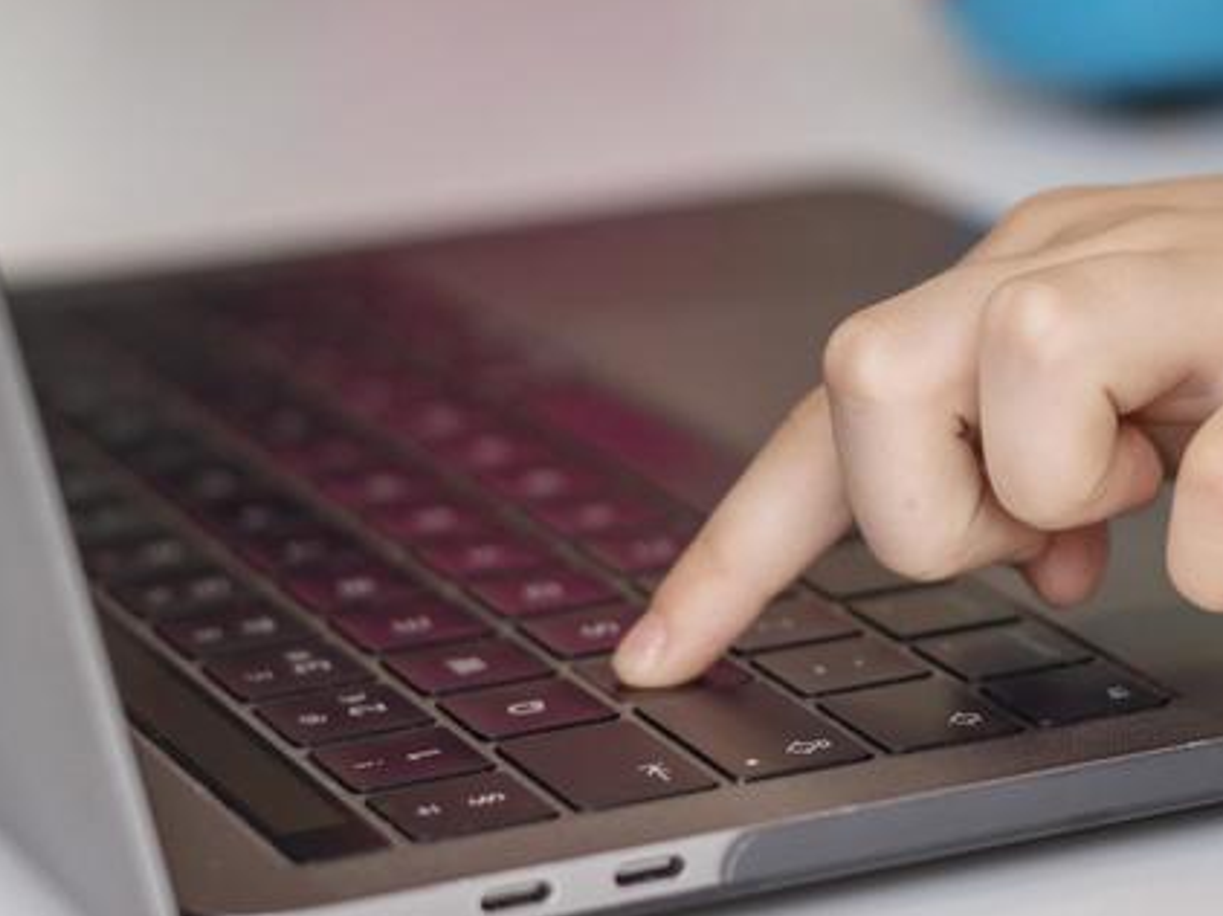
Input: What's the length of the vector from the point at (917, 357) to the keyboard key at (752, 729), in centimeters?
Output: 4.3 cm
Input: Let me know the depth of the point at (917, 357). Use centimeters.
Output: The point at (917, 357) sits about 64.8 cm away.
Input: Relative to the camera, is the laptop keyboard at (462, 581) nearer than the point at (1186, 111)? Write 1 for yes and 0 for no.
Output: 1
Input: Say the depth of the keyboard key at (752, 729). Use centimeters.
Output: Roughly 64.7 cm.
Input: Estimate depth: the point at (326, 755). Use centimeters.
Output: That's 63.9 cm.
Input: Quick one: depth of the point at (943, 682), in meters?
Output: Looks like 0.662 m.
